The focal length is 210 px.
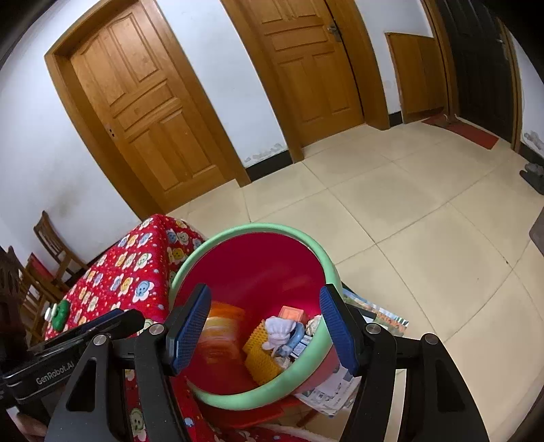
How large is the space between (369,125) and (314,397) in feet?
6.729

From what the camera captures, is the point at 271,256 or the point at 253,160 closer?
the point at 271,256

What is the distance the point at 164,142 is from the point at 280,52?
1153 millimetres

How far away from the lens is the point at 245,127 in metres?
1.304

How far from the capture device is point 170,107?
49.13 inches

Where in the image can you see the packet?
(221, 337)

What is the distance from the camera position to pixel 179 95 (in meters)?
1.202

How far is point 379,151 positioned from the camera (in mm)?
1267

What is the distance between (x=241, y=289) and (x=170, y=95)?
1539 millimetres

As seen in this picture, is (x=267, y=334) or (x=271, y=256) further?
(x=267, y=334)

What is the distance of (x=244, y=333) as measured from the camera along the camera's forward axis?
391 mm

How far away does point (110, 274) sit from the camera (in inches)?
13.09

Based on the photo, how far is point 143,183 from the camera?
1570 mm

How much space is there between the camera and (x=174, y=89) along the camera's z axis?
1.168 meters

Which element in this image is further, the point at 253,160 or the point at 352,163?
the point at 253,160

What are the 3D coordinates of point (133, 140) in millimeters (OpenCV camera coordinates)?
(-1081, -744, 1320)

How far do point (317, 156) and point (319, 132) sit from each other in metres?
0.334

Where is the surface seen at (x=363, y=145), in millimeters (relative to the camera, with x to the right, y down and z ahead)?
(736, -665, 1388)
